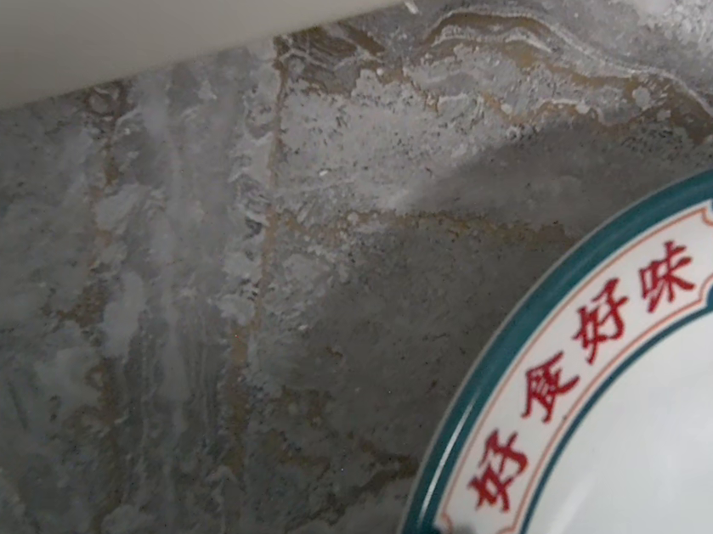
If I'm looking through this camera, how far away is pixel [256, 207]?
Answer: 12.5 cm
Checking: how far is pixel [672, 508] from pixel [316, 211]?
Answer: 8.9 cm
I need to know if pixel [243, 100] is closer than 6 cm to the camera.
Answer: no
